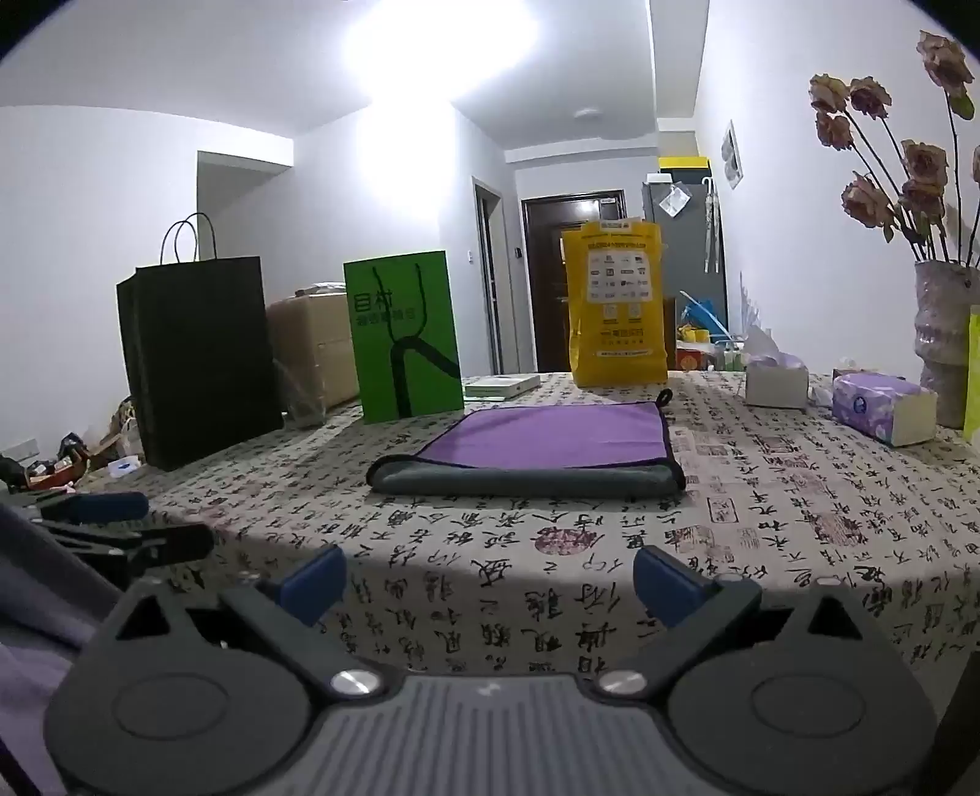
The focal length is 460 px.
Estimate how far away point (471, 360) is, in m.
3.647
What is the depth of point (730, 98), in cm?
163.5
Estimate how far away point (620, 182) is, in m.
4.283
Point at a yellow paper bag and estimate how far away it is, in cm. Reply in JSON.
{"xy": [610, 258], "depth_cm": 74.0}
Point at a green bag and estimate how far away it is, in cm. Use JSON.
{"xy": [399, 302], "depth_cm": 70.2}
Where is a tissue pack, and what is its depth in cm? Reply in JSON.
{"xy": [869, 399], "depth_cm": 41.6}
